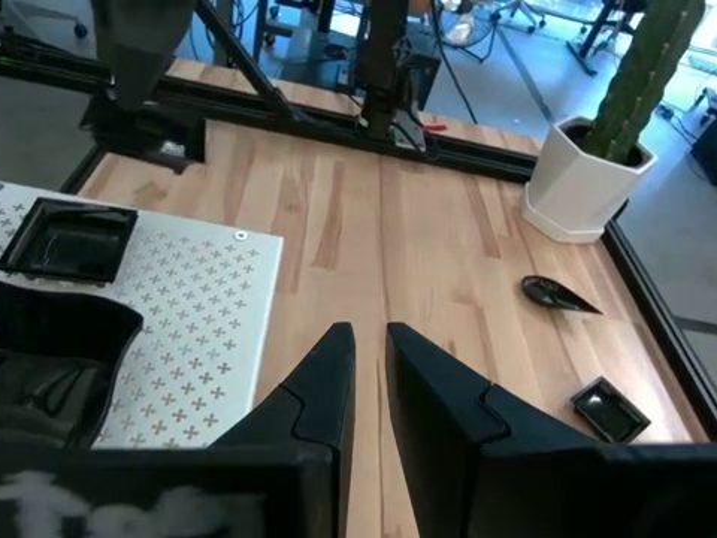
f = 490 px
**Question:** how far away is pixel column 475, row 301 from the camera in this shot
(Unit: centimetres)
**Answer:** 59 cm.

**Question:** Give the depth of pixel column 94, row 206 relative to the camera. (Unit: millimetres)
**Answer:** Approximately 307 mm.

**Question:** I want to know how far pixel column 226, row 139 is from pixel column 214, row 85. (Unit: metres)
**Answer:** Estimated: 0.14 m.

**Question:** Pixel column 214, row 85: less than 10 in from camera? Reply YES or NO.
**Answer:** NO

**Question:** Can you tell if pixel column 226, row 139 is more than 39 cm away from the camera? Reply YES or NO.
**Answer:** YES

